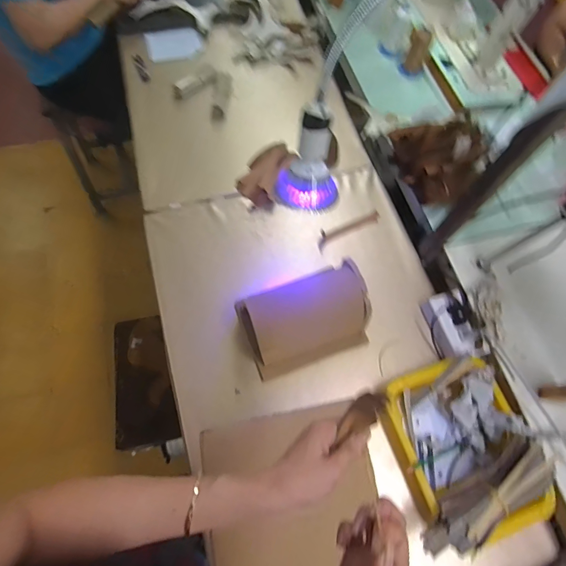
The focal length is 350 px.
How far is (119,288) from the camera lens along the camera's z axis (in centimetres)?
145.2

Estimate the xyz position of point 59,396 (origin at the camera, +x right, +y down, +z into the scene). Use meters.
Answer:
(-0.834, 0.422, 1.321)

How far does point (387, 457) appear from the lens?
23.21 inches

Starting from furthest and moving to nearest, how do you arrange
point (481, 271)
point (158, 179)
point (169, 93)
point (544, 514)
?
point (169, 93) > point (158, 179) > point (481, 271) > point (544, 514)

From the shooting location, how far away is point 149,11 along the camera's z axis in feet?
3.078

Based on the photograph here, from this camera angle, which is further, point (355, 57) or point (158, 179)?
point (355, 57)

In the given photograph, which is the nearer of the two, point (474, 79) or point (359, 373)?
point (359, 373)

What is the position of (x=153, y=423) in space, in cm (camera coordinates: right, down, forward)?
(-29.1, 31.6, 79.6)

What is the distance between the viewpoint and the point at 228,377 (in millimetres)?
630

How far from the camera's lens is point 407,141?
735 millimetres

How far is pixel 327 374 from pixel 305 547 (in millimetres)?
261

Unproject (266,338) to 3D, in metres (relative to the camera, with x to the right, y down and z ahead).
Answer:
(-0.027, 0.091, 0.581)

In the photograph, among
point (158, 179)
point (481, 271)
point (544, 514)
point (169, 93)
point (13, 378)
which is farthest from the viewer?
point (13, 378)

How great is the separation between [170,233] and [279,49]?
59.4cm

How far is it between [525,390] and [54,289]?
155.2cm

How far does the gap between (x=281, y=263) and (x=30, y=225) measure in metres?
1.274

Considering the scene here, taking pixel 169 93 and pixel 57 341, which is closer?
pixel 169 93

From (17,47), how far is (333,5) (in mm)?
830

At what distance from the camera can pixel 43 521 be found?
0.923 ft

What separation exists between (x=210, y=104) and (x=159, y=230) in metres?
0.361

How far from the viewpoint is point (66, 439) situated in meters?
1.290

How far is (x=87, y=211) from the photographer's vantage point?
1.498 metres

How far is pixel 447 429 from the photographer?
0.607 m
